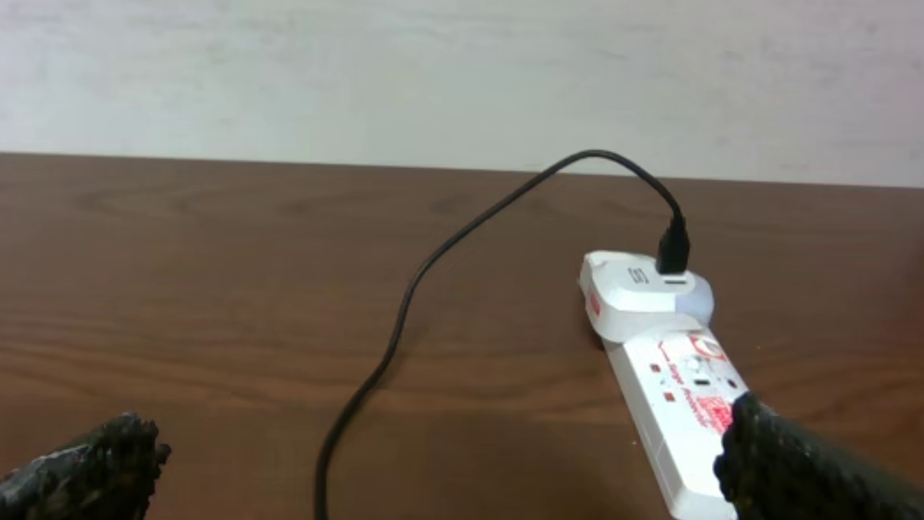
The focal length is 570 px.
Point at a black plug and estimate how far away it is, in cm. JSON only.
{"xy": [672, 254], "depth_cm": 33.6}
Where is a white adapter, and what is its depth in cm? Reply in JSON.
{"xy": [649, 309], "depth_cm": 32.9}
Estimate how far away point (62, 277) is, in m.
0.42
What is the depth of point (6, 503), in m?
0.07
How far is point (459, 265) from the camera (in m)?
0.46
